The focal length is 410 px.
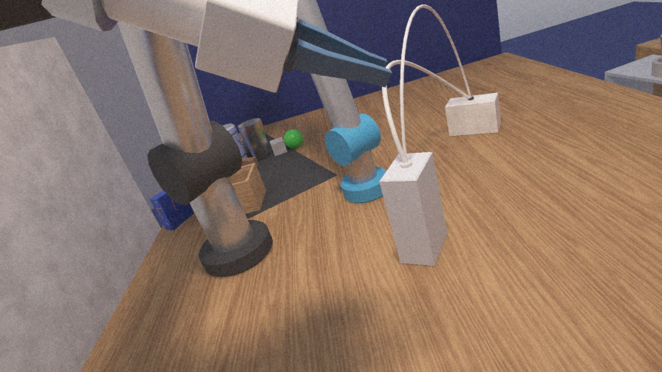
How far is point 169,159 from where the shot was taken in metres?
0.627

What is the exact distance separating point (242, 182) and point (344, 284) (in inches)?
14.96

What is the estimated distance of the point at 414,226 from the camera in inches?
22.85

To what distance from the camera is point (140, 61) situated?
0.565m

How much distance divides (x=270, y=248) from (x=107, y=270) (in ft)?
2.670

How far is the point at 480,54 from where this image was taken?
1568mm

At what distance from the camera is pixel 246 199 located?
915mm

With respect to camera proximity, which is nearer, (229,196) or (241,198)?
(229,196)

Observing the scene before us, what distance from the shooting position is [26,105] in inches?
45.73

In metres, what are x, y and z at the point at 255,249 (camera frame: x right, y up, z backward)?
(-0.134, -0.113, -0.728)

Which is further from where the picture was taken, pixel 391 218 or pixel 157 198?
pixel 157 198

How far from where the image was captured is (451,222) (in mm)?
686

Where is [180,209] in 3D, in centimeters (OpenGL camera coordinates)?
(-35.8, -5.7, -98.0)

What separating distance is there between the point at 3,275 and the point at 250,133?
66.8 cm

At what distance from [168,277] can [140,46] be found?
1.426 feet

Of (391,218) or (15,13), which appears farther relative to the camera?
(391,218)

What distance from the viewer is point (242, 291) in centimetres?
67.9

